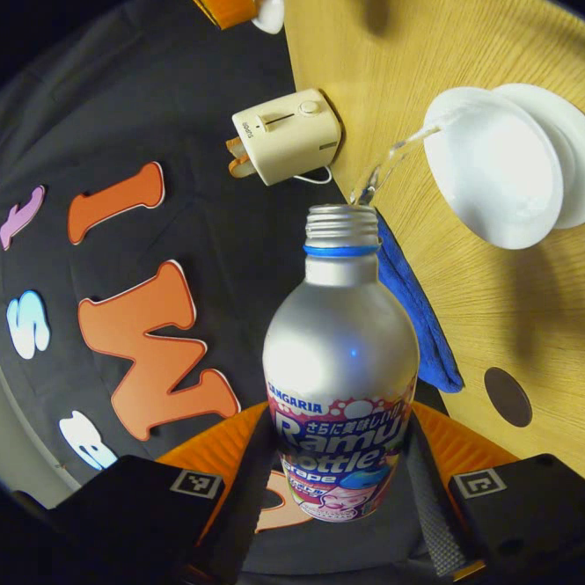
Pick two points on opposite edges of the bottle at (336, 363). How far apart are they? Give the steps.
True size ≈ 5.6 cm
Opposite edges: (263, 363), (418, 363)
Size in pixels = 418 - 263 = 155 px
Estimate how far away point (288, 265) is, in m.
0.594
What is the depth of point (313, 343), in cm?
8.7
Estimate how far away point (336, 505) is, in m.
0.106
